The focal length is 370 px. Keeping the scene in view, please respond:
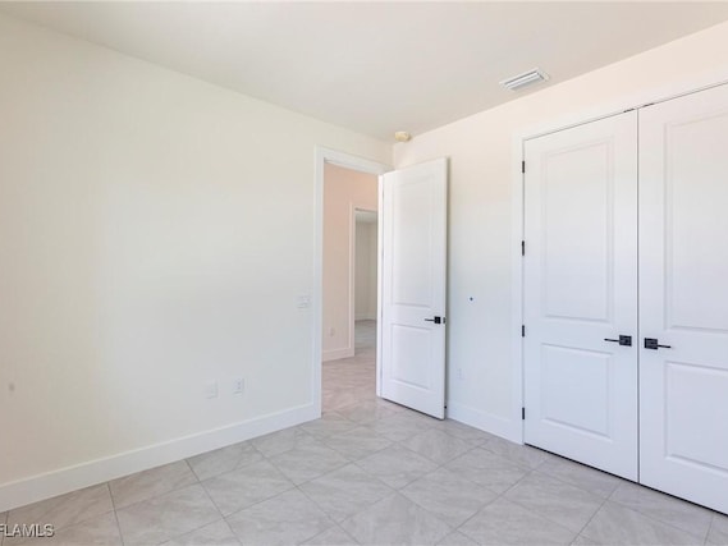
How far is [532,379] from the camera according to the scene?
2.82 m

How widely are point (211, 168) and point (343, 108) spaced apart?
46.6 inches

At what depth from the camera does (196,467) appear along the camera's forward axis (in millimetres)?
2573

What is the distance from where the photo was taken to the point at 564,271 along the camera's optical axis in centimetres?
264

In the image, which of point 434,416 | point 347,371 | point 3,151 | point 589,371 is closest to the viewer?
point 3,151

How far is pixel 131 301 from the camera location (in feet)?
8.22

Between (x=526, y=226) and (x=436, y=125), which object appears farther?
(x=436, y=125)

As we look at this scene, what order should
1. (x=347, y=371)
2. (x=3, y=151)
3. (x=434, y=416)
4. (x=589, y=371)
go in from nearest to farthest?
(x=3, y=151) → (x=589, y=371) → (x=434, y=416) → (x=347, y=371)

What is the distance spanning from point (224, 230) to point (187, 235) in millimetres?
269

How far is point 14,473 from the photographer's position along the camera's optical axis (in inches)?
84.4

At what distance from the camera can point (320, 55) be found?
2.42 meters

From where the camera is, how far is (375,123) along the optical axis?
3.47m

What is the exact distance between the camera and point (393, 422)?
3.33 metres

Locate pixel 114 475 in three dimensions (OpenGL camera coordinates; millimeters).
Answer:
(-1573, -1278, -2418)

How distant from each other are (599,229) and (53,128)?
11.3 ft

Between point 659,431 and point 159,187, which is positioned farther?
point 159,187

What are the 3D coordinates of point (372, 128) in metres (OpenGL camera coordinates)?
(0.09, 1.39, -3.59)

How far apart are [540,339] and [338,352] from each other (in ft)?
11.5

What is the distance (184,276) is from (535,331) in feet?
8.57

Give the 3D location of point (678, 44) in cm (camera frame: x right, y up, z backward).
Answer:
(185, 135, -215)

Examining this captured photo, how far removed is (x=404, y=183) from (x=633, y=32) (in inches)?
81.0

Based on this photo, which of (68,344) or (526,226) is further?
(526,226)

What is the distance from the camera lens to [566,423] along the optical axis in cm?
264
